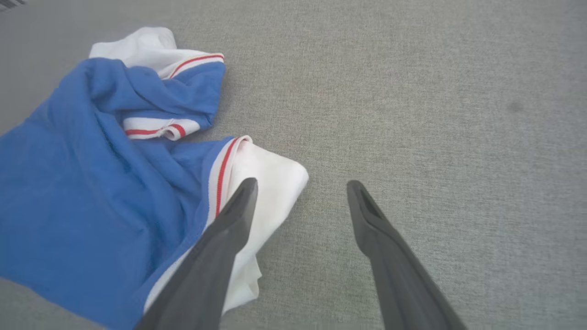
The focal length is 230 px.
From the camera's viewpoint, the farther of the white sleeve at pixel (270, 183) and pixel (398, 104) is pixel (398, 104).
Pixel (379, 129) appears at a camera distance of 169 millimeters.
The white sleeve at pixel (270, 183) lies at a distance from pixel (266, 84) of about 96 millimeters.
Between pixel (200, 187) and pixel (223, 103), the greater distance from the camera belongs to pixel (223, 103).
From the viewpoint of this photo, pixel (109, 264) is 155 millimeters away.
Seen from the camera, pixel (346, 272) lies at a depth of 145 millimeters.
Along the camera's viewing axis, pixel (266, 84) is 195 millimeters out.
The actual distance between pixel (200, 187) and pixel (379, 129) is close to 138 millimeters.
